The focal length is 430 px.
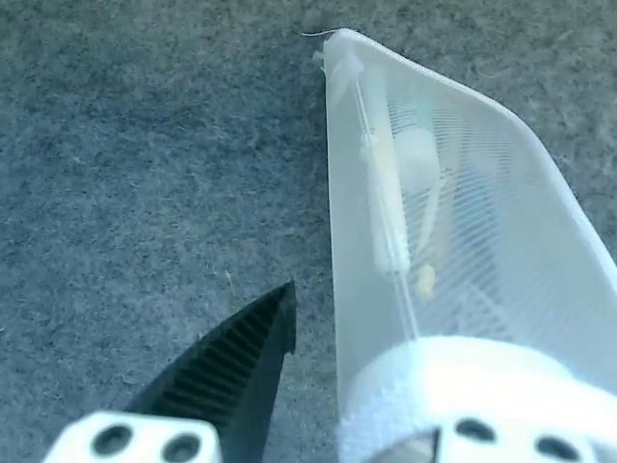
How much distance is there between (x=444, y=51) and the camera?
24.9 cm

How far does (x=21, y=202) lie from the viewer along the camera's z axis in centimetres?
24.9

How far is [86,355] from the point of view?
0.806 ft

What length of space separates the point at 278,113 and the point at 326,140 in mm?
32

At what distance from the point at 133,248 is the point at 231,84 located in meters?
0.11

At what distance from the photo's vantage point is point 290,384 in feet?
0.81

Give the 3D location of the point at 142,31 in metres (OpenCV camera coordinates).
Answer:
(-0.093, -0.115, 0.252)

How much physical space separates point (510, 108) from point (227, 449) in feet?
0.78

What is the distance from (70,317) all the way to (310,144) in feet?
0.55

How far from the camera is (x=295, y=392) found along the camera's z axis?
246mm

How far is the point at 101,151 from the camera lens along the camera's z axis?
0.25 meters

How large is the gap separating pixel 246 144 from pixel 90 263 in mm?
112

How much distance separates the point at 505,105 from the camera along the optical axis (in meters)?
0.25

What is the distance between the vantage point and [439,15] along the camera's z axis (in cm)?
25.0

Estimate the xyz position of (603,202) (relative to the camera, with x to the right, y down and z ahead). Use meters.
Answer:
(0.168, -0.016, 0.245)

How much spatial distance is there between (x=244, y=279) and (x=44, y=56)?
0.17 meters

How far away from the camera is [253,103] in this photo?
0.822ft

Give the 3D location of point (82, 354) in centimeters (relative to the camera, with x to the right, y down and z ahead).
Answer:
(-12.5, 7.0, 24.6)
